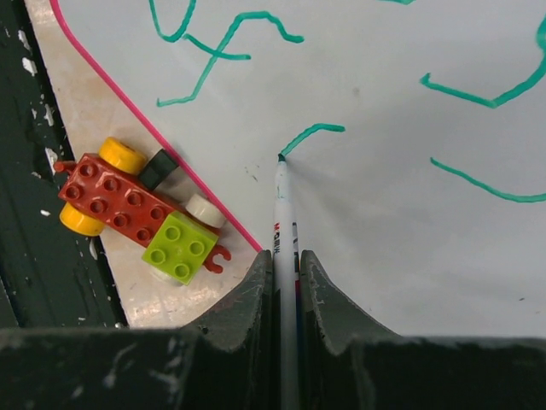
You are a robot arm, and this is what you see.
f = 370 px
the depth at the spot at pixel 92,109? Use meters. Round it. It's about 0.25 m away.
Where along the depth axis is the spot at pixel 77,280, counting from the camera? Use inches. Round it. I'd say 10 in.
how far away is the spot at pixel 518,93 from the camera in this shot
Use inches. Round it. 4 in.
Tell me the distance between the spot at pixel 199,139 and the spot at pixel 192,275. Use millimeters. The distance is about 79 mm.
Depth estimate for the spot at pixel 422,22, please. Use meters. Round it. Somewhere near 0.12 m.
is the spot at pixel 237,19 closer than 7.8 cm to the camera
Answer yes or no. No.
